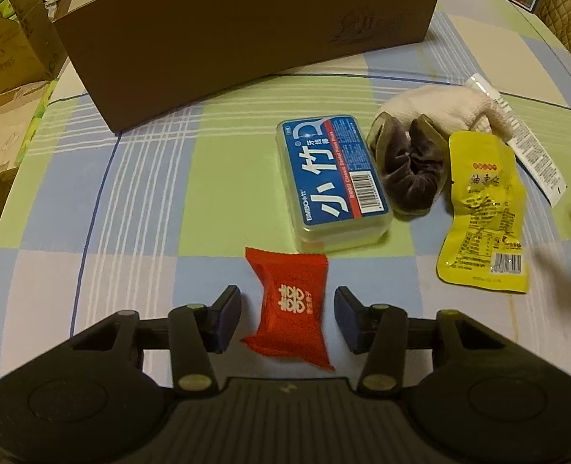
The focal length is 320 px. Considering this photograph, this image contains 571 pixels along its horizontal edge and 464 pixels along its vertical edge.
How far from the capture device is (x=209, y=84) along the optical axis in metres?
0.233

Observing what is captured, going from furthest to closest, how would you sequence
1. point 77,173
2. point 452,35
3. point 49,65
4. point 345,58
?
1. point 49,65
2. point 452,35
3. point 345,58
4. point 77,173

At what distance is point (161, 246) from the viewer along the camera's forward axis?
7.50 inches

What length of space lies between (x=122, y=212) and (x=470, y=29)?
1.531 ft

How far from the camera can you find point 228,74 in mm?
233

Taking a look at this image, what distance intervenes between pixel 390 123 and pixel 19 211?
0.301 m

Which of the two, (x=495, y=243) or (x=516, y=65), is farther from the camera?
(x=516, y=65)

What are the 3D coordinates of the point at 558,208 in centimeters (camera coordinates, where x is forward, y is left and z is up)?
(19.8, -23.9, 1.6)

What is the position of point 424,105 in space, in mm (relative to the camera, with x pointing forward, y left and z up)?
(189, -96, 86)

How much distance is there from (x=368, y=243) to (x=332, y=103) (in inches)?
4.95

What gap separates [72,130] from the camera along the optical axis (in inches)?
9.33

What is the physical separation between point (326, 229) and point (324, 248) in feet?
0.067

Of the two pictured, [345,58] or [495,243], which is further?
[345,58]

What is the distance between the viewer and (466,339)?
8.0 centimetres

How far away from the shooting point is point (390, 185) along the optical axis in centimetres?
17.9

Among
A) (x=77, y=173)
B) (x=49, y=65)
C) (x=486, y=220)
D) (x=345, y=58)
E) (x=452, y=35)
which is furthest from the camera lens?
(x=49, y=65)

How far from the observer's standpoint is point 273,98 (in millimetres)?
246

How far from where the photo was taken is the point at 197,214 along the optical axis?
0.200m

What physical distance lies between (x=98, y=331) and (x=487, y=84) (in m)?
0.330

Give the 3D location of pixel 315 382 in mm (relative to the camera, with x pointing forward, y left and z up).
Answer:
(63, -6, -33)

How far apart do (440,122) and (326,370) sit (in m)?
0.169

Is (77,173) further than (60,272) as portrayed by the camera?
Yes

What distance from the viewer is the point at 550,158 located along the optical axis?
21.1 centimetres
